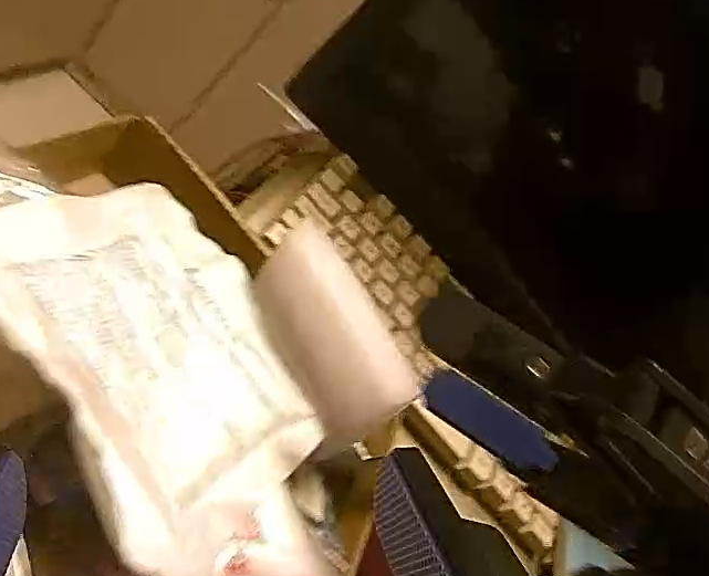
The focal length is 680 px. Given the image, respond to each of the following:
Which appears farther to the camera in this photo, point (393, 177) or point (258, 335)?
point (393, 177)

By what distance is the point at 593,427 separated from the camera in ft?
0.445

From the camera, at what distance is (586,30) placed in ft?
1.126

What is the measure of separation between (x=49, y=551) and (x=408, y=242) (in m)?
0.313

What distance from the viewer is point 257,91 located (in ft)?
5.023

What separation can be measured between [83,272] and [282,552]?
0.094 m

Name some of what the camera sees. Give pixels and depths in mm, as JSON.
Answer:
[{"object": "white printed packet", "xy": [143, 358], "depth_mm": 172}, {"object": "dark monitor", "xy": [707, 104], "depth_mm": 349}]

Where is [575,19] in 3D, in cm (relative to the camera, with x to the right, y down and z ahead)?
(12.8, -14.4, 34.2)

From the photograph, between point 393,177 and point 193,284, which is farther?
point 393,177

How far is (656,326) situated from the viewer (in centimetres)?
41.5

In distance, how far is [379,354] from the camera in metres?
0.219

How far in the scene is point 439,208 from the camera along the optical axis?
1.358ft

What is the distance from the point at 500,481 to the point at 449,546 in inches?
10.67

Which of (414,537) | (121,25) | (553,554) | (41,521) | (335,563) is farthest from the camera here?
(121,25)

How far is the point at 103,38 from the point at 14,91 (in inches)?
11.01

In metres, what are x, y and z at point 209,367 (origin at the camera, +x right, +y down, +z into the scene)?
(-0.041, 0.023, 0.190)

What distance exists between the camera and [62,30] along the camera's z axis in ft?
4.610

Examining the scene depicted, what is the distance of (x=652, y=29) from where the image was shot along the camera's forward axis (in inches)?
13.21
